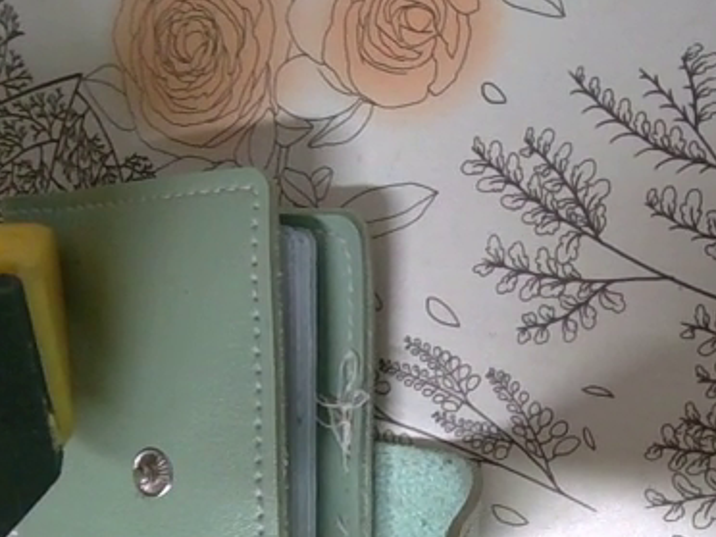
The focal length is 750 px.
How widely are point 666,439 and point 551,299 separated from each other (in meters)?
0.029

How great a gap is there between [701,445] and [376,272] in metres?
0.061

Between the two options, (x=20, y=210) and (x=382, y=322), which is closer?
(x=382, y=322)

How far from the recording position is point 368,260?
13.0 centimetres

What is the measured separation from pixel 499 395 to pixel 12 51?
0.125 meters

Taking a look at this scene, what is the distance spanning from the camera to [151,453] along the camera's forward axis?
0.133 metres

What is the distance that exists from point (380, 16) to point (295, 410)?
0.068 meters

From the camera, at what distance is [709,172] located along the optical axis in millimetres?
108

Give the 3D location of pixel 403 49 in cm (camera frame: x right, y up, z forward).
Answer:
(0.8, 3.6, 12.9)

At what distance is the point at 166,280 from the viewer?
12.9cm

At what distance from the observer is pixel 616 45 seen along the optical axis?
0.113 metres

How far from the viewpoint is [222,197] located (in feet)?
0.401

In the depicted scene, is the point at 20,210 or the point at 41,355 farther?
the point at 20,210

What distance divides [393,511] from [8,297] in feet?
0.237

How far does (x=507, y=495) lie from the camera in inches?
4.91

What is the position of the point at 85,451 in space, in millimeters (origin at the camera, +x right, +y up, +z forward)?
(-50, -34, 143)

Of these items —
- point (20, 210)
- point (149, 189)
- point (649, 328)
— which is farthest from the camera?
point (20, 210)

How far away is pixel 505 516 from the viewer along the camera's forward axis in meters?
0.125

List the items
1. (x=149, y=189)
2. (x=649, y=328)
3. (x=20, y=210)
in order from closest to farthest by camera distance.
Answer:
(x=649, y=328)
(x=149, y=189)
(x=20, y=210)

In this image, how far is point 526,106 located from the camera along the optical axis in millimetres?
120

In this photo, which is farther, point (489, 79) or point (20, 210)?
point (20, 210)

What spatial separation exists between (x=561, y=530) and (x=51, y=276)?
0.312ft

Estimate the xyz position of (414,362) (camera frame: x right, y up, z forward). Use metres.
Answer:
(0.010, -0.017, 0.131)
